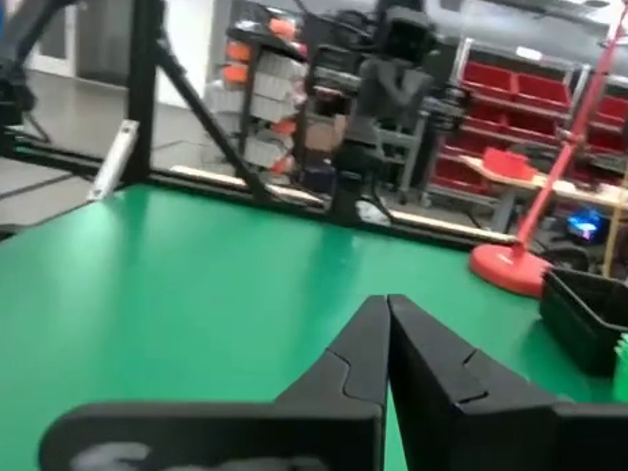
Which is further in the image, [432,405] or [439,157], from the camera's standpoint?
[439,157]

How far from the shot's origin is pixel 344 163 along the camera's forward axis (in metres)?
0.727

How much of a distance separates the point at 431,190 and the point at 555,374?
4.531m

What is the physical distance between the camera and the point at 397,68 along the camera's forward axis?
46.9cm

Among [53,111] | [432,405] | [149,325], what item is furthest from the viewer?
[53,111]

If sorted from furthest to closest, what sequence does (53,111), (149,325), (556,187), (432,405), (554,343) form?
(53,111), (556,187), (554,343), (149,325), (432,405)

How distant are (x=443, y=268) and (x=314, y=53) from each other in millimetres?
367

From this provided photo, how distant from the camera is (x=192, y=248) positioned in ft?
1.839

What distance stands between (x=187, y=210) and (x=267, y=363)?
0.383 meters

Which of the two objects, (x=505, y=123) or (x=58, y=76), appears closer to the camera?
(x=505, y=123)

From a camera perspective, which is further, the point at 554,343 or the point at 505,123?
the point at 505,123

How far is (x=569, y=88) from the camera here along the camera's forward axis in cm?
459.3

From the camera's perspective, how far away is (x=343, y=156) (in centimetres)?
71.9

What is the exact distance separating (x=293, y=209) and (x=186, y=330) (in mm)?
405

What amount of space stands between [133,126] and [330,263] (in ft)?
1.321

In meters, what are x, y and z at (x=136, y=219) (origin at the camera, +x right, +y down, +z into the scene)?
(-0.241, -0.021, 0.612)

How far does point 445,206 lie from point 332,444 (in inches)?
197.68

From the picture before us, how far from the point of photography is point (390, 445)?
304mm

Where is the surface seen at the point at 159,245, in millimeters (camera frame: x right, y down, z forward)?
(-189, 13, 550)

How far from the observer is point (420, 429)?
0.074 metres

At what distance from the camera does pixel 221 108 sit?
9.502 ft

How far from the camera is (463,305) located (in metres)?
0.551

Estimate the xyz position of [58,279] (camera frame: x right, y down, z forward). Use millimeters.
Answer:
(-244, 42, 434)
